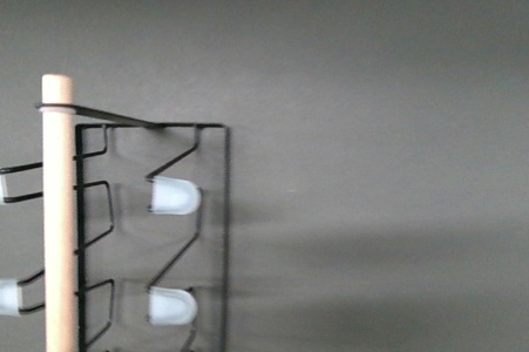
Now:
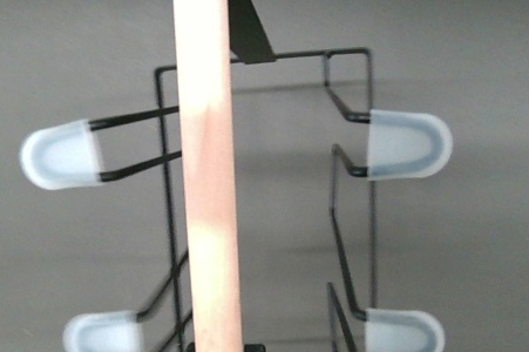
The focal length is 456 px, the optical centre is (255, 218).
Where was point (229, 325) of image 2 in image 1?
moved
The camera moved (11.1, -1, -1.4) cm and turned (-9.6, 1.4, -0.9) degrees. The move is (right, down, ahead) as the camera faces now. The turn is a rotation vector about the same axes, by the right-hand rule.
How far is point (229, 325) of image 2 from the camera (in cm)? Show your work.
Same point in image 1: it moved, so can't triangulate
Depth: about 12.5 cm
